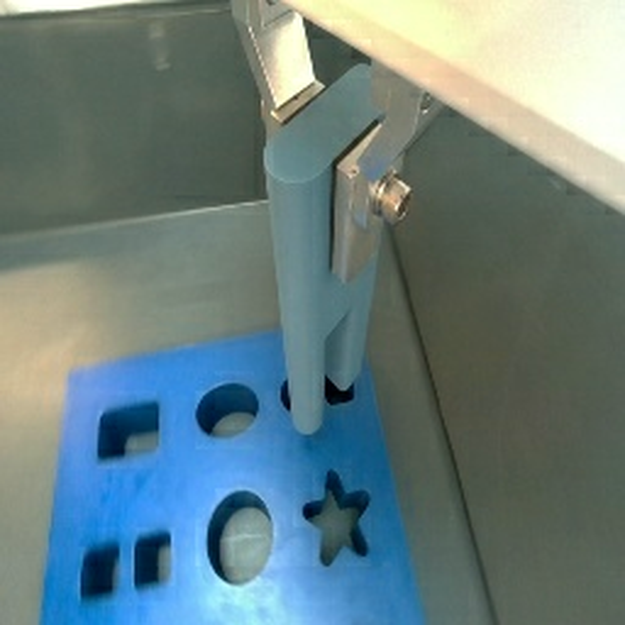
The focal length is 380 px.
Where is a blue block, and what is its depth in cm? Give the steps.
Location: (115, 509)
Endpoints: (57, 478), (391, 478)
Span in the image = 391 - 57 = 334 px
Real span: about 23.1 cm
Depth = focal length * real span / span in the image = 380 * 23.1 / 334 = 26.3 cm
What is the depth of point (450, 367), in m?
0.332
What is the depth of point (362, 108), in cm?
12.4
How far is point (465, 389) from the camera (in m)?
0.318
